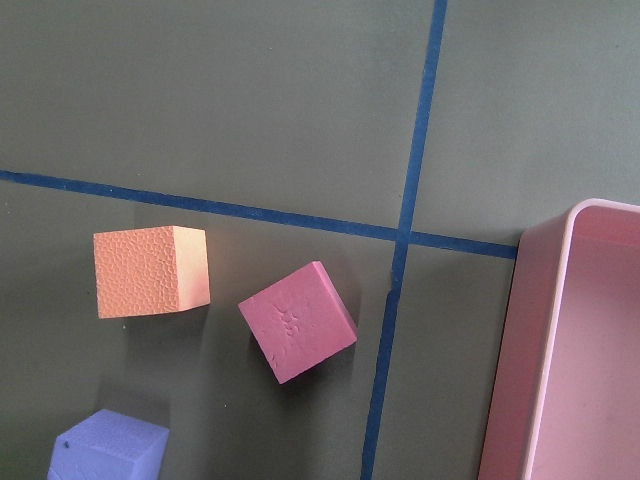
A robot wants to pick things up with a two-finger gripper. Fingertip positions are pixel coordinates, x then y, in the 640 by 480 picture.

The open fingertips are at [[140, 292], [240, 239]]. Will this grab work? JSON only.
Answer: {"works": false, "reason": "finger_hits_object"}

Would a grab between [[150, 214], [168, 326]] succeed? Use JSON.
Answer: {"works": true}

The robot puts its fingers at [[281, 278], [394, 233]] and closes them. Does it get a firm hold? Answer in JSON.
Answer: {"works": false, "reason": "finger_hits_object"}

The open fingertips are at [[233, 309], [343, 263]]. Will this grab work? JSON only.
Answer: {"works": true}

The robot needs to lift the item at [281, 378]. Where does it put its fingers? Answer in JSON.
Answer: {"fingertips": [[253, 343], [355, 289]]}

